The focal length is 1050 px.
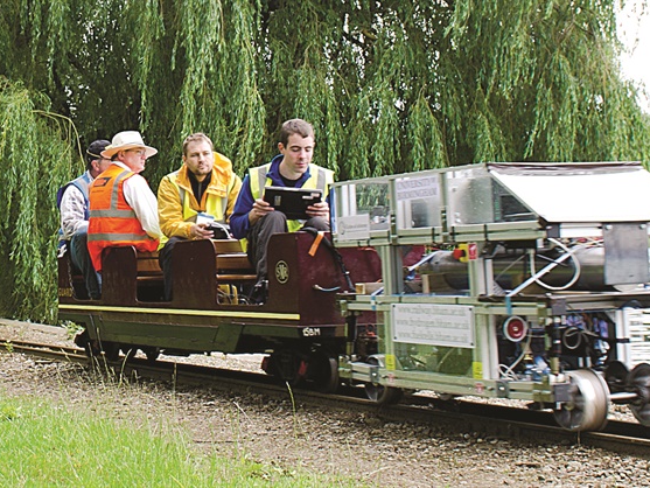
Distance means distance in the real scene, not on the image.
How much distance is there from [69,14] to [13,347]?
4.75 meters

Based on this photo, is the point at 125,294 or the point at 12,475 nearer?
the point at 12,475

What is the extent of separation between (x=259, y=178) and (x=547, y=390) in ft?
10.6

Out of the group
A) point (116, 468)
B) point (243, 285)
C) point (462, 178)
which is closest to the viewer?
point (116, 468)

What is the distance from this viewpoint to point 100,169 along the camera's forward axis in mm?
10568

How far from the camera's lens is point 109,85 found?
601 inches

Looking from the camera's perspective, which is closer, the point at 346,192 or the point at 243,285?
the point at 346,192

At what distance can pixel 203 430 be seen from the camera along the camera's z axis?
24.0ft

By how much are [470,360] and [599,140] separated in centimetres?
763

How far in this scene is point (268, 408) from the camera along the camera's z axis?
810 cm

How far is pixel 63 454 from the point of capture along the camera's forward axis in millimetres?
5797

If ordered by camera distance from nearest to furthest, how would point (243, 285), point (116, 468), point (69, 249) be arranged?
point (116, 468) < point (243, 285) < point (69, 249)

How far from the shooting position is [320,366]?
8.28m

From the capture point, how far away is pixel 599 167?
21.2 feet

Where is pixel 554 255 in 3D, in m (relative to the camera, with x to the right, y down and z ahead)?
(1.40, 0.07, 6.35)

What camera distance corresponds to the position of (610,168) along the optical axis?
6499 mm

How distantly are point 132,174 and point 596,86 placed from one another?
6.67 m

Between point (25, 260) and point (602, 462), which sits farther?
point (25, 260)

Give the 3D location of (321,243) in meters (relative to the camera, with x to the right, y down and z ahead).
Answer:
(-0.02, 0.00, 7.65)

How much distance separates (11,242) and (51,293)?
2.97 feet

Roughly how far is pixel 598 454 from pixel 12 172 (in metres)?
9.67

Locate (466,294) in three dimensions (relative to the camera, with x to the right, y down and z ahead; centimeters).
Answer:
(88, 32, 651)

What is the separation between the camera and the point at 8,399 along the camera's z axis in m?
8.31
